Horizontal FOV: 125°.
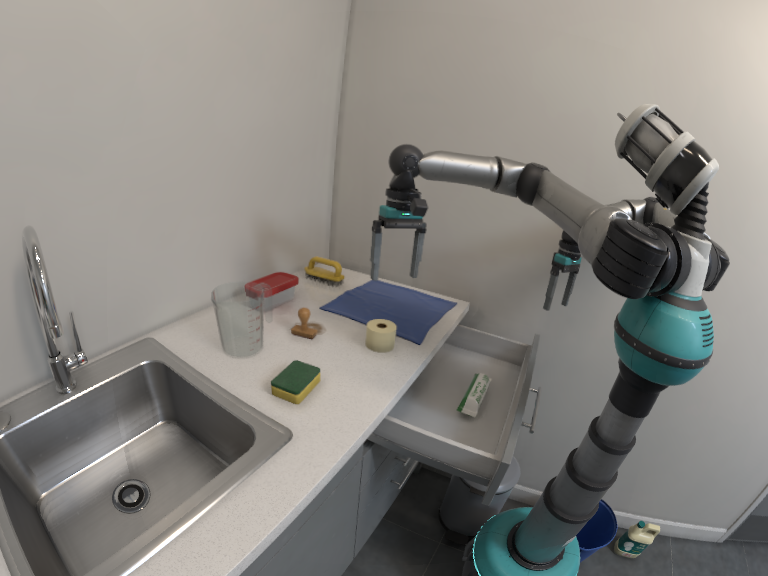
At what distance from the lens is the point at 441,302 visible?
1148 mm

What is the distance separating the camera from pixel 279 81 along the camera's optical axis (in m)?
0.938

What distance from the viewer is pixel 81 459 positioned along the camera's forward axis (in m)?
0.505

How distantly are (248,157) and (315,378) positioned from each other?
2.211 ft

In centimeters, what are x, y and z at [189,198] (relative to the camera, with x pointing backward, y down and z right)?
(-80.1, -23.2, -50.4)

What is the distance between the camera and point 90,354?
0.624 metres

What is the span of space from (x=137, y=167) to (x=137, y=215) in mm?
113

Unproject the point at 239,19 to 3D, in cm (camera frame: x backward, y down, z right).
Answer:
(-71.9, -74.0, -39.8)

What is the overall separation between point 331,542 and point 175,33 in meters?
1.296

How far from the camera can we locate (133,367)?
2.090 ft

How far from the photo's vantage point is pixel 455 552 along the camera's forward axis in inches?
43.99

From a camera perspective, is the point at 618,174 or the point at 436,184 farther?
the point at 436,184

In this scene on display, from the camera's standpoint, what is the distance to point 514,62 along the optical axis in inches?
35.83

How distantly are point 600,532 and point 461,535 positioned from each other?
588 millimetres

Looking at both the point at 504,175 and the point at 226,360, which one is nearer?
the point at 504,175

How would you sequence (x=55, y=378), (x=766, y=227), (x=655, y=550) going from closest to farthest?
(x=55, y=378) < (x=766, y=227) < (x=655, y=550)

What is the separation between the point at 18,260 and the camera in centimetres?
42.9

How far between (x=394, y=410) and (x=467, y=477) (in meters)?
0.263

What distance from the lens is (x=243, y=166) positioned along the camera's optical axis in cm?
93.3

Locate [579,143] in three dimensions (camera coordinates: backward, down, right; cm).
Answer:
(-90.3, -44.1, 59.7)

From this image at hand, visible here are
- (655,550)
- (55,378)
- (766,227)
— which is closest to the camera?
(55,378)

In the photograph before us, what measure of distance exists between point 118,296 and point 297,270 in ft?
2.296
